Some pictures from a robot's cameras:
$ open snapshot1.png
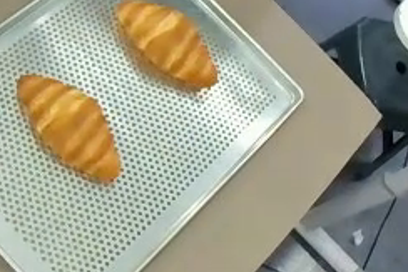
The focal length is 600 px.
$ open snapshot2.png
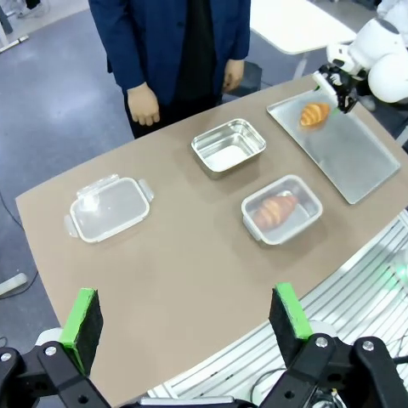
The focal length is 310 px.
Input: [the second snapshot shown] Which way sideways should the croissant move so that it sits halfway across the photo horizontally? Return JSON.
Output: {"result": "left"}
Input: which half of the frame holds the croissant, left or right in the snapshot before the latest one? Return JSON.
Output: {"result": "left"}
